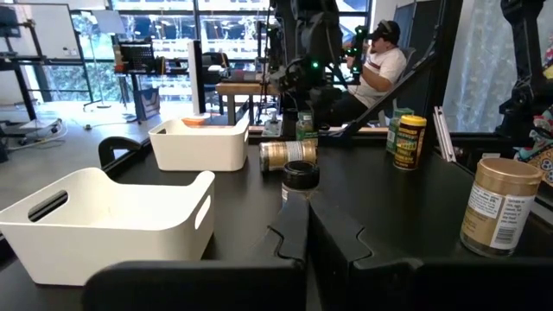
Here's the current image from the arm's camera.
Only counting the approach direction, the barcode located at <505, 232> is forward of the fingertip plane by 18.2cm.
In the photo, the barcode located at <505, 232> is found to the right of the gripper.
